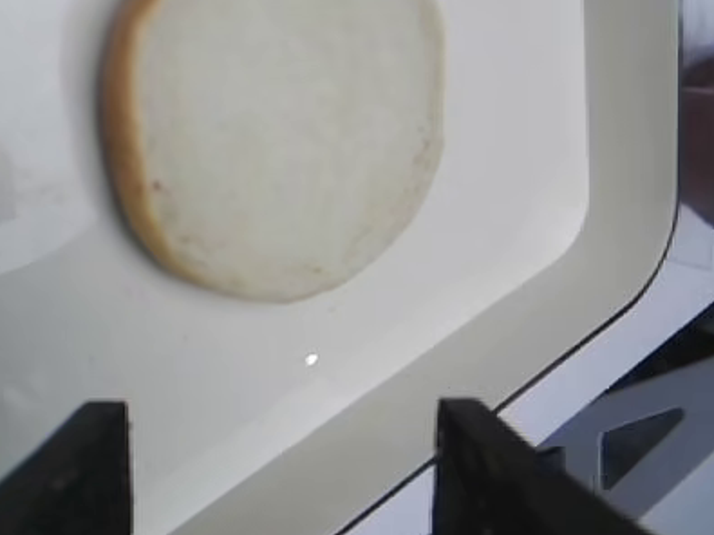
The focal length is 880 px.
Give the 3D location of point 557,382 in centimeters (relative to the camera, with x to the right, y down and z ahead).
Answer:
(6.8, 3.9, 31.3)

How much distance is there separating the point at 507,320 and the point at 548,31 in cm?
8.3

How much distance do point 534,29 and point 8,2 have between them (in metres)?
0.147

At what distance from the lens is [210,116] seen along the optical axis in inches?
6.63

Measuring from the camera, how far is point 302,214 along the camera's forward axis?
0.621 ft

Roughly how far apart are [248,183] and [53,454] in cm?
9.1

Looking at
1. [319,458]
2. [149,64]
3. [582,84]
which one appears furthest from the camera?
[582,84]

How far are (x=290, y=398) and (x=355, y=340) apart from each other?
2.4 cm

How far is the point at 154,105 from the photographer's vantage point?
0.525ft

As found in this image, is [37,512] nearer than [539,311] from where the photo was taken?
Yes

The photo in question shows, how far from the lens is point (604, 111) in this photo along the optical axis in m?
0.271

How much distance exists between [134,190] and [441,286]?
112 millimetres

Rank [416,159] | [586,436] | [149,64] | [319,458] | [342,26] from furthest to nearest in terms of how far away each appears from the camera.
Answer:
[586,436], [319,458], [416,159], [342,26], [149,64]

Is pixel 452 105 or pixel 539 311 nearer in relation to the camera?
pixel 452 105

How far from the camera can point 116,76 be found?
157 millimetres

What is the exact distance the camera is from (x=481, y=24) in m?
0.231

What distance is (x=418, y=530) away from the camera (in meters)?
0.286

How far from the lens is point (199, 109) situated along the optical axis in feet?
0.547

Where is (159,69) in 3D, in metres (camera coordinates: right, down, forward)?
(-0.036, -0.036, 0.159)

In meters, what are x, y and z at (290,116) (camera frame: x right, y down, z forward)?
(-0.014, -0.031, 0.179)

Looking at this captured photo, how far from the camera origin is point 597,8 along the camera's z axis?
0.256 metres

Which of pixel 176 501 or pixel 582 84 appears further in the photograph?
pixel 582 84

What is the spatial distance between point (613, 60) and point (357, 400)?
122 millimetres
